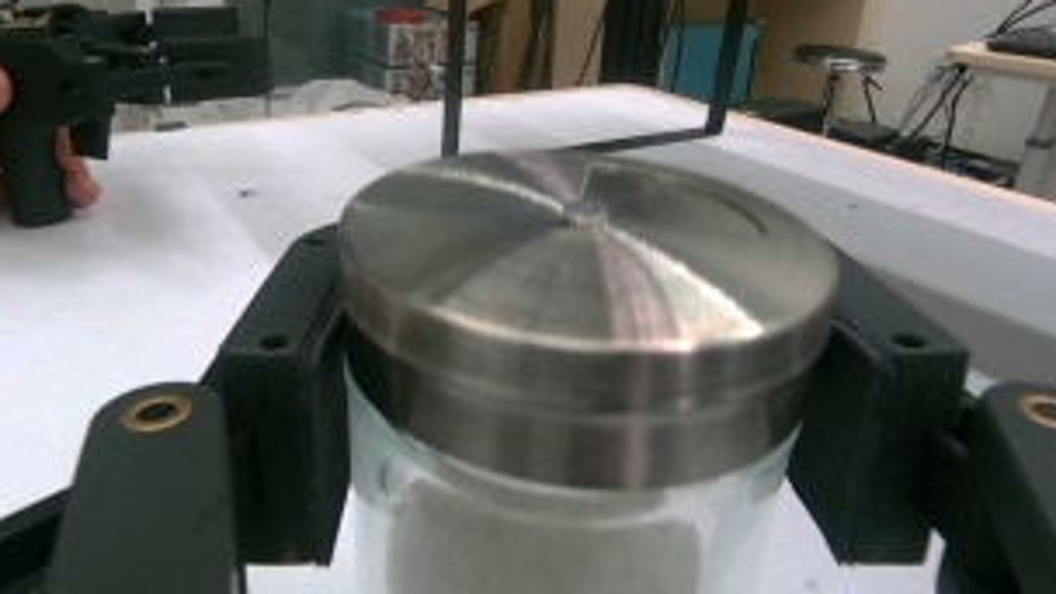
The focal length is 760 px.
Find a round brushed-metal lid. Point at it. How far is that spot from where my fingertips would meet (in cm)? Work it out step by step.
Where the fingertips would meet: at (541, 276), depth: about 11.2 cm
Round brushed-metal lid: at (588, 293), depth: about 7.8 cm
Ahead = object depth - fingertip depth = 7.8 - 11.2 = -3.4 cm
Right of the fingertips: about 0.2 cm
Down from the fingertips: about 0.0 cm
Straight-line distance = sqrt(ahead^2 + right^2 + down^2) = sqrt((-3.4)^2 + 0.2^2 + 0.0^2) = 3.4 cm
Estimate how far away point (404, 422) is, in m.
0.080
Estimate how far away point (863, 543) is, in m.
0.084
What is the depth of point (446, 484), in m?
0.079
